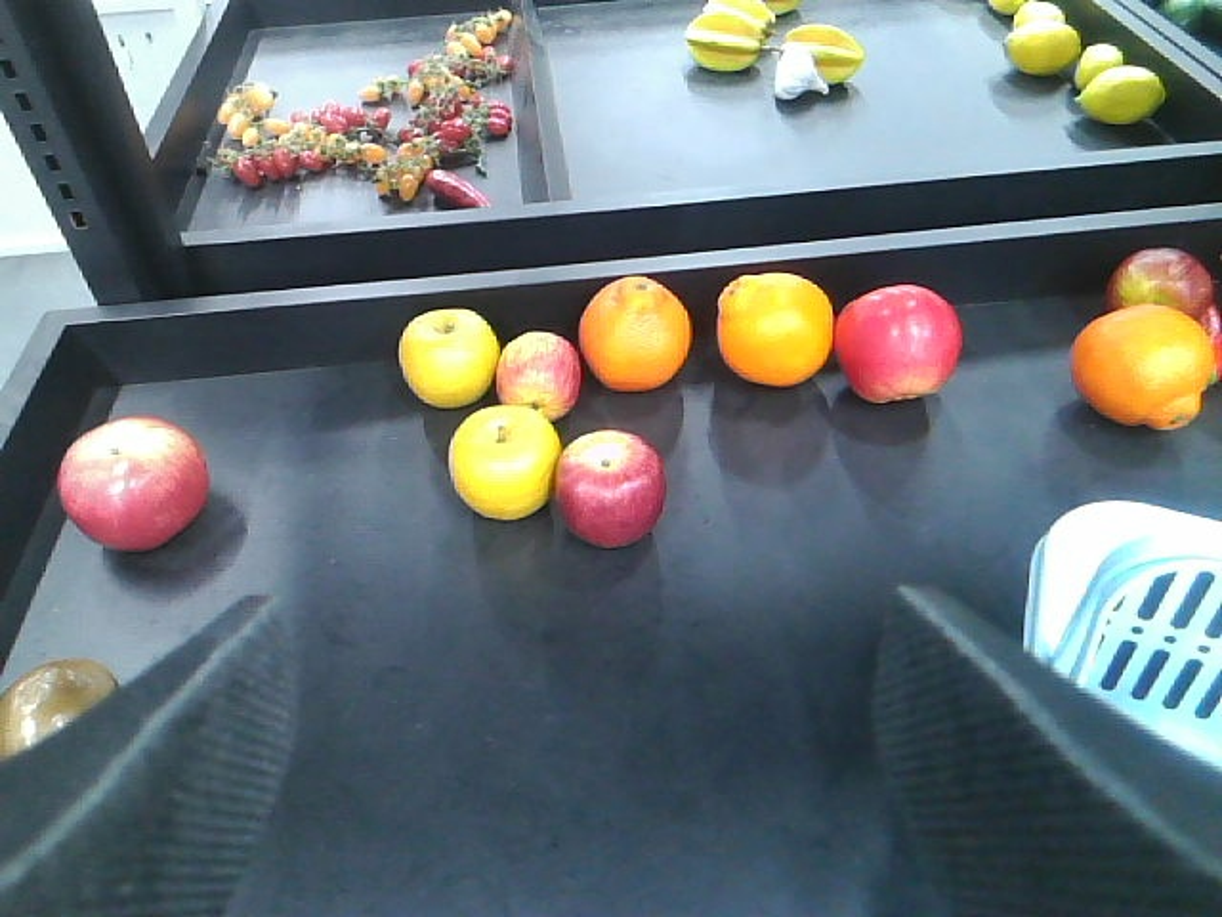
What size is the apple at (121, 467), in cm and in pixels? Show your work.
Real size ≈ 9.0 cm
Opposite edges: (87, 433), (183, 529)
Size in the image = √((183 - 87)² + (529 - 433)²) = 136 px
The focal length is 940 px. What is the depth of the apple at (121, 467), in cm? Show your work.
Distance = focal length × real size / size in the image = 940 × 9.0 / 136 = 62.2 cm
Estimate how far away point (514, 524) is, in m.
0.68
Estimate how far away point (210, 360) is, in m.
0.81
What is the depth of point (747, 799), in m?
0.53
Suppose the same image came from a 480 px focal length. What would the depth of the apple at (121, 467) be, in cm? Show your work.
Distance = focal length × real size / size in the image = 480 × 9.0 / 136 = 31.8 cm
